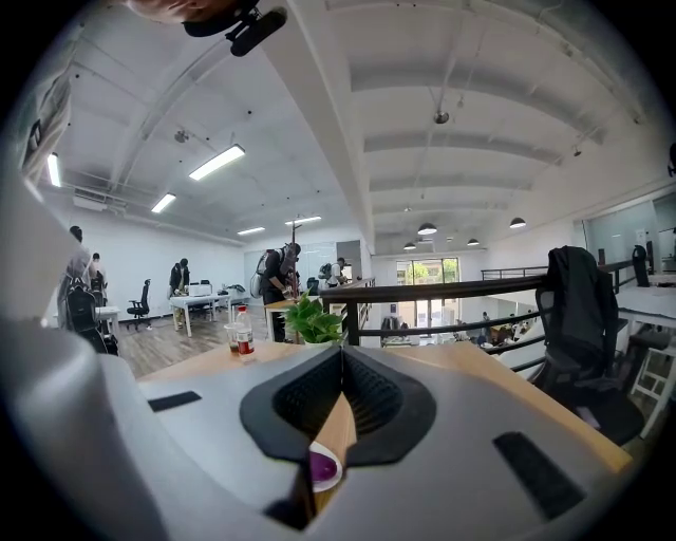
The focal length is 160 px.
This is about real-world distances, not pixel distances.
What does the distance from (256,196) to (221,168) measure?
1508mm

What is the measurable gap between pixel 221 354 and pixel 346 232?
5.55 metres

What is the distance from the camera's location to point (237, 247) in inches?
246.48

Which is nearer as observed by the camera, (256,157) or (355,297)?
(355,297)

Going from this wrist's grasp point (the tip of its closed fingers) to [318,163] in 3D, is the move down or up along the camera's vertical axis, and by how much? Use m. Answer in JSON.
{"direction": "up", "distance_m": 2.521}

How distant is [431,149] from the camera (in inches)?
104.58

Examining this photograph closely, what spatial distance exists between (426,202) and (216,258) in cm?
798.8

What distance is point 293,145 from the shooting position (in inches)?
105.43

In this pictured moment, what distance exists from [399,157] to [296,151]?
2.27 meters

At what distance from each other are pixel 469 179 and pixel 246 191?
6396 millimetres

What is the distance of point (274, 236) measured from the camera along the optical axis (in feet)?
19.78

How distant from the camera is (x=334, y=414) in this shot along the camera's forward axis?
29.8cm

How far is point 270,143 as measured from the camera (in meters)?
2.52

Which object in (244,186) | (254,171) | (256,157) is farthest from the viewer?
(244,186)

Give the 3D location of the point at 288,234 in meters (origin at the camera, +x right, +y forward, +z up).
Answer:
(-2.041, 5.958, 1.357)

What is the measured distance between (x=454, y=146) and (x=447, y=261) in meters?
4.97

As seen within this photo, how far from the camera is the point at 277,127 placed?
2.17 meters

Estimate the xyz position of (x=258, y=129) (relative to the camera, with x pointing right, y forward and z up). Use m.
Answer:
(-1.482, 2.118, 2.486)

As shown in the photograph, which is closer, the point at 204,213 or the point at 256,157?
the point at 256,157

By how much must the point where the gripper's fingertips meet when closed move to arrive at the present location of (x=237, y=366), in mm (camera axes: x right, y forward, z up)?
(-383, 376, -310)

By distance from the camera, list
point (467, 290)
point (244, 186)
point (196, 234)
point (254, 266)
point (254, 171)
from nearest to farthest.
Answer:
1. point (467, 290)
2. point (254, 171)
3. point (244, 186)
4. point (196, 234)
5. point (254, 266)

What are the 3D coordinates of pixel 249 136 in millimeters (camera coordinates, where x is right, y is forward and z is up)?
(-1705, 2230, 2459)

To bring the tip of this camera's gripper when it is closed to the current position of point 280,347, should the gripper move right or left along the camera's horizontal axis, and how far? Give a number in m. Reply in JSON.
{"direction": "left", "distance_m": 0.281}

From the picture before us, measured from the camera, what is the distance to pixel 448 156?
9.108 ft

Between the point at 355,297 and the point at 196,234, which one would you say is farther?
the point at 196,234

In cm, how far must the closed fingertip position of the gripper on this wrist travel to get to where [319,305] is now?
49.3

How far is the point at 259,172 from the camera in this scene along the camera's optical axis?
3361 mm
